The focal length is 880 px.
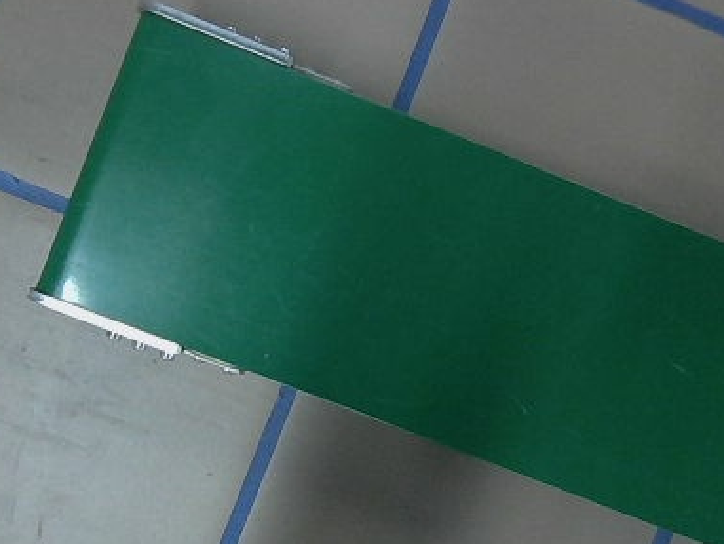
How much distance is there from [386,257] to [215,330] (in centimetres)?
9.3

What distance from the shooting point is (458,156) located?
45.1 cm

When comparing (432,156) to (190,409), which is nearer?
(432,156)

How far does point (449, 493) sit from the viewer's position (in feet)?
1.700

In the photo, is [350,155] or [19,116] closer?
[350,155]

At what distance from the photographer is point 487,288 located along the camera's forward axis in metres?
0.449

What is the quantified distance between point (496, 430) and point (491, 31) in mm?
235

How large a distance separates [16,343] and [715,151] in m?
0.426

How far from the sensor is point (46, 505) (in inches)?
19.58

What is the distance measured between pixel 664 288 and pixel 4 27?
1.280ft

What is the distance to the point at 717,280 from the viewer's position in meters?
0.459

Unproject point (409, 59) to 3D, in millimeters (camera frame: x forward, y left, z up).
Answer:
(521, -27, 123)

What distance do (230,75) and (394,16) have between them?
0.412 feet

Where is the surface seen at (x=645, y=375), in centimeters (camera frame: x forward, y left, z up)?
(45.4, -14.4, -5.3)

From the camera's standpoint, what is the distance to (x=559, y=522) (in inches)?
20.61

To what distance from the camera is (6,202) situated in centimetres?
49.9

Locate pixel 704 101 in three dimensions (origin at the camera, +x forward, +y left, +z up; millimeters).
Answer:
(536, -202, 100)

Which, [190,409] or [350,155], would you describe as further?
[190,409]

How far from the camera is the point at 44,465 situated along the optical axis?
0.498 m

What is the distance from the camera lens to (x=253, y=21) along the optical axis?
513mm

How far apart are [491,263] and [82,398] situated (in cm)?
24.5
